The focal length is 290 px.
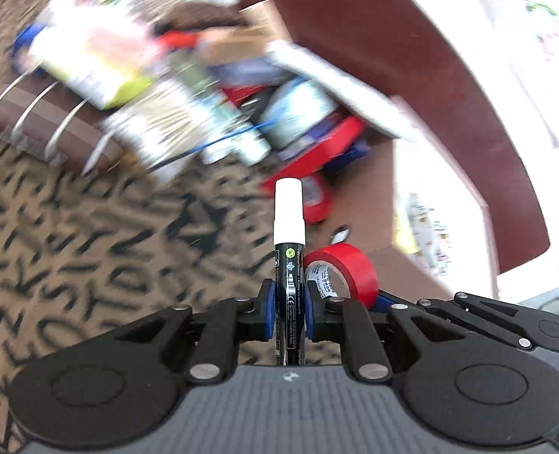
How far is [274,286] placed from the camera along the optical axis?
0.432ft

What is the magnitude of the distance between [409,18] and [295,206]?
13.61 inches

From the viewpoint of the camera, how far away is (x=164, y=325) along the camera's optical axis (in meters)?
0.08

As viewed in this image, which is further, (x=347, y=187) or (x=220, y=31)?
(x=347, y=187)

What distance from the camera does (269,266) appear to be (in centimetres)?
26.4

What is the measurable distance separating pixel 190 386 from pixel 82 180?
202mm

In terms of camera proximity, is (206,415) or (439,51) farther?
(439,51)

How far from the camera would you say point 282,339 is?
0.406ft

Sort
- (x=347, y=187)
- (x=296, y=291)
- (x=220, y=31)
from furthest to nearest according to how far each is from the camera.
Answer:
1. (x=347, y=187)
2. (x=220, y=31)
3. (x=296, y=291)

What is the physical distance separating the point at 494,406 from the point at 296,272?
0.10 metres

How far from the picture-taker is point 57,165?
172 mm

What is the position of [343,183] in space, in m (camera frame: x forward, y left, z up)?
(0.336, -0.076, 0.052)

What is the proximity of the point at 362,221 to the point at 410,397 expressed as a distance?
0.22 metres

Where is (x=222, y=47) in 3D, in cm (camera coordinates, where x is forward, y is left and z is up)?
(23.5, 5.7, 17.4)

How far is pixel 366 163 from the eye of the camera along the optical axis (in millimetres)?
322

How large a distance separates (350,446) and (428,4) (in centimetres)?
45.9

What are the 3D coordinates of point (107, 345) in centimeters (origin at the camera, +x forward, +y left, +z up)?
(6.3, 4.7, -3.2)

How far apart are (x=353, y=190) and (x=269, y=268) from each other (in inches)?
5.05

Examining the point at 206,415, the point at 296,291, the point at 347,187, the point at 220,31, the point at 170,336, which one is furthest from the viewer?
the point at 347,187

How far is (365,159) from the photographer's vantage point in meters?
0.33

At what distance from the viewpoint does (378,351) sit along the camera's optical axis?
0.220 ft

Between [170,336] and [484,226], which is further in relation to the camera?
[484,226]

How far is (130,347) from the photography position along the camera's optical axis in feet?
0.21
